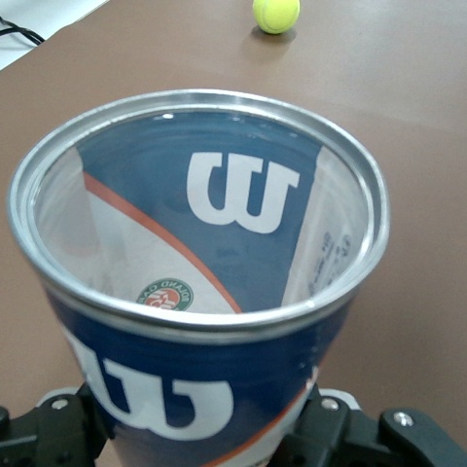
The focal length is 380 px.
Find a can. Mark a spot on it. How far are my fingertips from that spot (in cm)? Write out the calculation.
Where the fingertips would meet: pixel (205, 380), depth ≈ 16.4 cm
Can: pixel (200, 229), depth ≈ 14.5 cm
Ahead = object depth − fingertip depth = 14.5 − 16.4 = -1.9 cm
Right of the fingertips ≈ 0.0 cm
Down from the fingertips ≈ -6.6 cm
Total distance = √(ahead² + right² + down²) = √((-1.9)² + 0.0² + (-6.6)²) = 6.9 cm
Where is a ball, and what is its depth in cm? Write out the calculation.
Location: (276, 17)
Opposite edges: (255, 17), (298, 17)
Size in pixels = 298 − 255 = 43 px
Physical size ≈ 6.1 cm
Depth = focal length × physical size / size in pixels = 380 × 6.1 / 43 = 53.9 cm
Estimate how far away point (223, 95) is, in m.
0.123
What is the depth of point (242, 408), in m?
0.080
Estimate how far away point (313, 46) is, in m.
0.528
